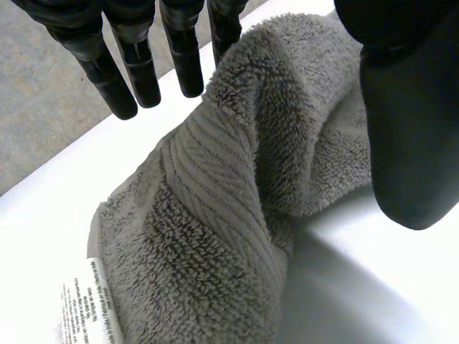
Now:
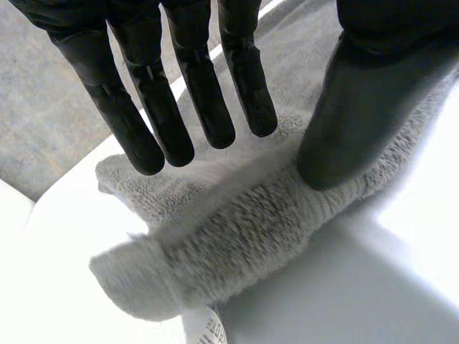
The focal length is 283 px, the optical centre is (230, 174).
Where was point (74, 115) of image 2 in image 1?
[31, 126]
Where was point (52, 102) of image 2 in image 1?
[8, 113]
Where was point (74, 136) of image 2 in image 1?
[30, 146]
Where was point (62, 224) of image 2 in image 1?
[14, 234]
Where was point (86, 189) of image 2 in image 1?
[39, 200]
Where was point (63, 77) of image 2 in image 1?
[20, 91]
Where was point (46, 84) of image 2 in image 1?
[1, 97]
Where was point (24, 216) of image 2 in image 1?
out of view
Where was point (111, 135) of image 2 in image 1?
[68, 146]
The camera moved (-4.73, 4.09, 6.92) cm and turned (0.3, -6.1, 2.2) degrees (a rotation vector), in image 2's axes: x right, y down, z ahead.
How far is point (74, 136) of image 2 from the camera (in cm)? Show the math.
Same point in image 1: (30, 146)
Lens distortion: small
Corrected for the turn = (30, 146) rotated by (-0.3, 6.1, -2.2) degrees = (71, 156)
Shift in y = 156 - 136 = 20 px
Pixels from centre = 156 - 174 = -18 px
Depth = (focal length * move down - pixels from centre * move ahead) / shift = (283 * 4.09 - (-18) * 6.92) / 20 = (1157.47 - (-124.56)) / 20 = 1282.03 / 20 = 64.1 cm
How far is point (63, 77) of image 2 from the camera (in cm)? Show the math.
Same point in image 1: (20, 91)
Lens distortion: small
Corrected for the turn = (20, 91) rotated by (-0.3, 6.1, -2.2) degrees = (61, 105)
Shift in y = 105 - 77 = 28 px
Pixels from centre = 105 - 174 = -69 px
Depth = (focal length * move down - pixels from centre * move ahead) / shift = (283 * 4.09 - (-69) * 6.92) / 28 = (1157.47 - (-477.48)) / 28 = 1634.95 / 28 = 58.4 cm
